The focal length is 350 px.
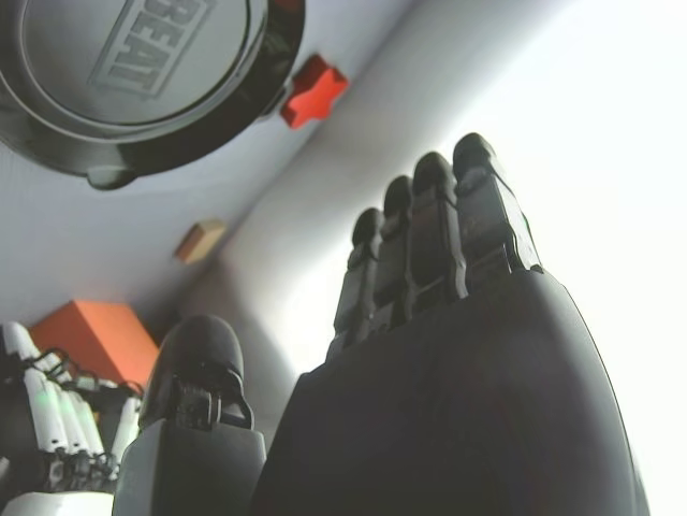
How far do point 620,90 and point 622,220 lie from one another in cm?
10.8

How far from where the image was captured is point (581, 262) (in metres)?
0.34

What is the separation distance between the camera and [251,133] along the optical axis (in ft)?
0.99

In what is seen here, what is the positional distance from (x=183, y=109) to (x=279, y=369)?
1.314 ft

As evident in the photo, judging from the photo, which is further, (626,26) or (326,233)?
(326,233)

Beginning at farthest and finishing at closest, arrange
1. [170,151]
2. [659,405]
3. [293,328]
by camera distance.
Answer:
[293,328] → [659,405] → [170,151]

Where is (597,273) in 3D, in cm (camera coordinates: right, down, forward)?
(22.2, -0.1, 34.0)

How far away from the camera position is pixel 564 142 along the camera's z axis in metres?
0.31

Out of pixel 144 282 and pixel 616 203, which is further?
pixel 144 282

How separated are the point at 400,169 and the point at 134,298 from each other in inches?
13.99

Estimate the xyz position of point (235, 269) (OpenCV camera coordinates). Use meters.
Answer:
(-0.184, -0.007, 0.493)

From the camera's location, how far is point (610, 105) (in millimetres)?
284

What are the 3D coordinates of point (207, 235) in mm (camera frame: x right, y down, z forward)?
(-176, -43, 391)

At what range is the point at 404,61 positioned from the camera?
0.32m

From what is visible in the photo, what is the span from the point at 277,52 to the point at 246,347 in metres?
0.43

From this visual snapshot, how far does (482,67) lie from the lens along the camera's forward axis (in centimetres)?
30.2

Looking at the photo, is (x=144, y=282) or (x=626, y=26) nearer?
(x=626, y=26)

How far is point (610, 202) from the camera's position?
1.028ft

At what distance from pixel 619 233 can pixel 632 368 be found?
14.6cm

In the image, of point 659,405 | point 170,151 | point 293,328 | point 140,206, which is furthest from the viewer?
point 293,328

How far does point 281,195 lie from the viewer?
423 mm

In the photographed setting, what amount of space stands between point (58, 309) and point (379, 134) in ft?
1.17

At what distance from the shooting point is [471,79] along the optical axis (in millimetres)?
309
